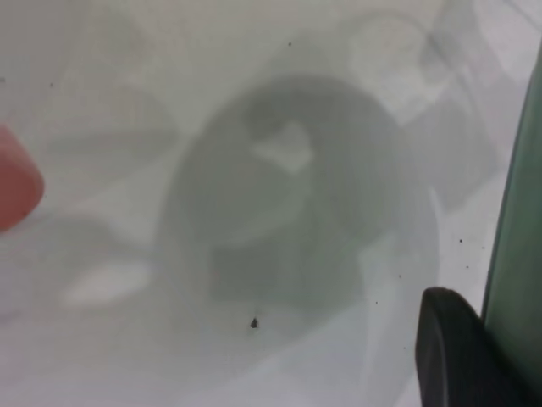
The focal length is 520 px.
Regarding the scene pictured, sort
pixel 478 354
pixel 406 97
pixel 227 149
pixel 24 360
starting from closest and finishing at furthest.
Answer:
1. pixel 478 354
2. pixel 24 360
3. pixel 227 149
4. pixel 406 97

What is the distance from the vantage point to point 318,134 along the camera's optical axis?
11.42 inches

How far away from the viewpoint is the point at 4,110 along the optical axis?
210 mm

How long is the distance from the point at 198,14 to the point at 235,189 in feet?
0.290

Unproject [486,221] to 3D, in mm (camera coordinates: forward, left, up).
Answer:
(353, -141, -8)

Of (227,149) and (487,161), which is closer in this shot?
(227,149)

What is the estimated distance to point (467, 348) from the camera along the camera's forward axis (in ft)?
0.325

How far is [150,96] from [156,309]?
98 millimetres

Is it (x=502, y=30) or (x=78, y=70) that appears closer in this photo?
(x=78, y=70)

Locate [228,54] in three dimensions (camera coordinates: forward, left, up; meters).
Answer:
(0.266, 0.025, 0.079)

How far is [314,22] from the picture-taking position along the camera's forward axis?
296 millimetres

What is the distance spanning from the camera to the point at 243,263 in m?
0.258

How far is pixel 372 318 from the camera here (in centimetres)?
29.7

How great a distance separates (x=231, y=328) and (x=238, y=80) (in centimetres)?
12.5

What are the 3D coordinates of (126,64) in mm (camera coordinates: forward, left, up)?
(238, 68, 66)

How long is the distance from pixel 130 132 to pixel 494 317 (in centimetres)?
17.8

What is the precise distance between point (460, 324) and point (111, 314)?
0.160 metres

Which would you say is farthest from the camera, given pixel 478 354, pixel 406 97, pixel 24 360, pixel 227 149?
pixel 406 97

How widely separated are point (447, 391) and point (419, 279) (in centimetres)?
23.9

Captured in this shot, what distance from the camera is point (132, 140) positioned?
0.236 m

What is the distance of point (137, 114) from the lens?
23.9cm

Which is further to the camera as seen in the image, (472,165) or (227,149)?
(472,165)

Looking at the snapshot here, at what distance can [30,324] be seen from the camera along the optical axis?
0.209 metres
